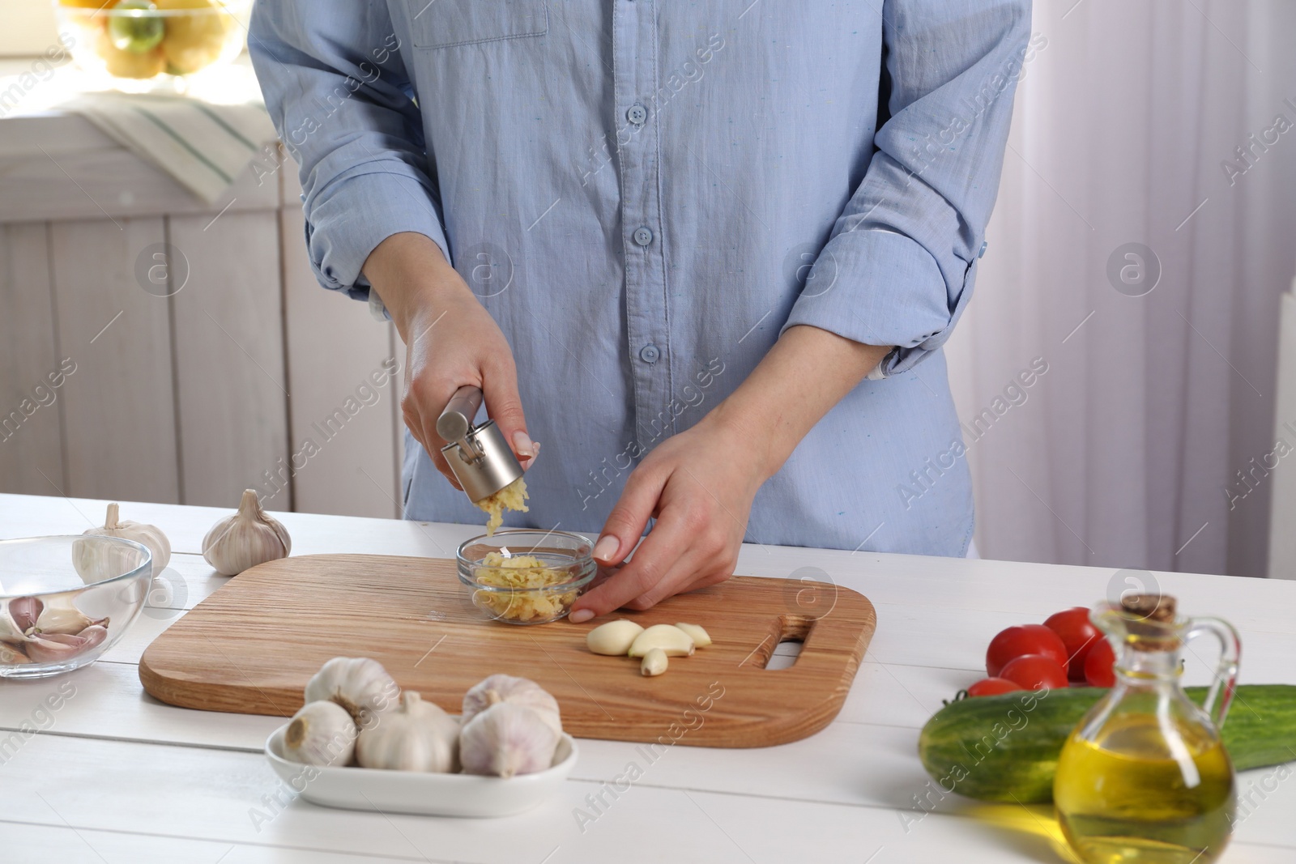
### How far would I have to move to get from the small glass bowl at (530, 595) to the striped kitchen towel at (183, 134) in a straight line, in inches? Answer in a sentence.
Between the small glass bowl at (530, 595) and the striped kitchen towel at (183, 134), the distance is 44.6 inches.

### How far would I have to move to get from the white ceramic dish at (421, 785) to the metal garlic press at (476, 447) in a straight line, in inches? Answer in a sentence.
Between the white ceramic dish at (421, 785) and the metal garlic press at (476, 447), the distance is 9.7 inches.

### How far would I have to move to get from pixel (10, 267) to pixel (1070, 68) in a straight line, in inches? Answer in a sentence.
Between pixel (10, 267) and pixel (1070, 68), the distance is 44.4 inches.

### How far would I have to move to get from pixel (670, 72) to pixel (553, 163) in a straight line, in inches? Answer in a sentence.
Between pixel (670, 72) and pixel (553, 163), the distance is 4.0 inches.

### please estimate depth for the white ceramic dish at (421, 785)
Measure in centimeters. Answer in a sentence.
The distance from the camera to the white ceramic dish at (421, 785) is 88.5 centimeters.

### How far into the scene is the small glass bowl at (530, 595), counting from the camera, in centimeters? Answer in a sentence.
The estimated depth of the small glass bowl at (530, 595) from the camera is 109.3 centimeters.

